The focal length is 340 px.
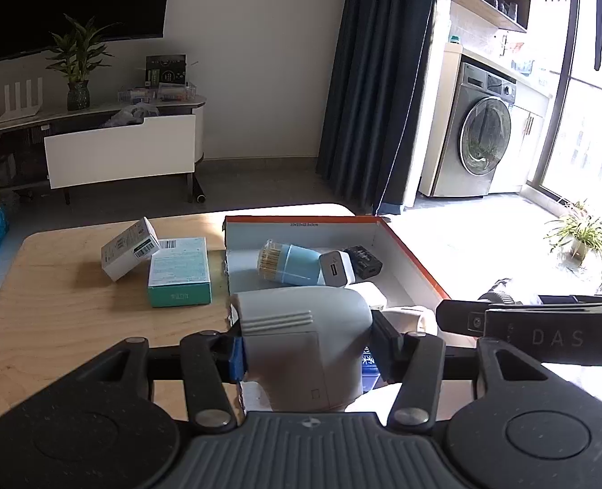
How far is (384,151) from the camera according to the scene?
1300 mm

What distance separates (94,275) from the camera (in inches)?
14.01

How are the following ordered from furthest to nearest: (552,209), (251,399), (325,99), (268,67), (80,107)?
(552,209)
(325,99)
(268,67)
(80,107)
(251,399)

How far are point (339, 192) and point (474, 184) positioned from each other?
0.922 metres

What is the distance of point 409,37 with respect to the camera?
3.501 ft

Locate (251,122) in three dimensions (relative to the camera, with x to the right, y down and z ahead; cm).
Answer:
(-25.5, -61.2, 161.2)

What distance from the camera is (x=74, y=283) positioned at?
13.26 inches

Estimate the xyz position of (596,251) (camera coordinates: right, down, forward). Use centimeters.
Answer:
(162.2, 3.8, 132.1)

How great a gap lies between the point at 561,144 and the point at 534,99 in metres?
0.533

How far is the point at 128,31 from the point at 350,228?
1.360 m

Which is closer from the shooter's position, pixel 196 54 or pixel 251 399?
pixel 251 399

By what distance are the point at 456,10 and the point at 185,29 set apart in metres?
1.850

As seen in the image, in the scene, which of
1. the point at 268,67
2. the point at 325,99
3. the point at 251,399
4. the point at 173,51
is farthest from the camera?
the point at 325,99

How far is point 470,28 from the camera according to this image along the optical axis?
1892 mm

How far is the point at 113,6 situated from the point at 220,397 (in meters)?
1.597

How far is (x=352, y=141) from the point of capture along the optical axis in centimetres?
144.6

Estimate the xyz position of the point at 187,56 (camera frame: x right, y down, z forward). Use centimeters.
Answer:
(-52.3, -85.3, 130.1)

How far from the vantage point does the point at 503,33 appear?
199.9 cm

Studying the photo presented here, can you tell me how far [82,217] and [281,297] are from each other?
1.380 meters

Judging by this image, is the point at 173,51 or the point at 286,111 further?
the point at 286,111

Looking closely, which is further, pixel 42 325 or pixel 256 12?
pixel 256 12

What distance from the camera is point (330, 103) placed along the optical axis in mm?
1590

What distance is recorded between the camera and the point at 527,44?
6.296 feet
